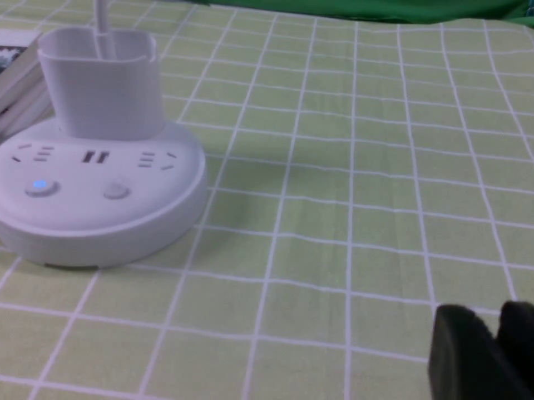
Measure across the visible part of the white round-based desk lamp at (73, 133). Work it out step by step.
Actual span ≈ 13.8 cm
Opposite edges: (37, 51), (130, 262)
Span in the image = √((130 − 37)² + (262 − 51)²) = 231 px
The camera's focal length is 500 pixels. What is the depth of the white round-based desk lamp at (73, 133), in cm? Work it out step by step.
Distance = focal length × actual span / span in the image = 500 × 13.8 / 231 = 29.9 cm
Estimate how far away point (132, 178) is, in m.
0.306
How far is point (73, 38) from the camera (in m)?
0.319
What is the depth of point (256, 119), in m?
0.422
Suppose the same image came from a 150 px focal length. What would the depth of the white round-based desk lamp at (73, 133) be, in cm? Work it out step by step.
Distance = focal length × actual span / span in the image = 150 × 13.8 / 231 = 9.0 cm
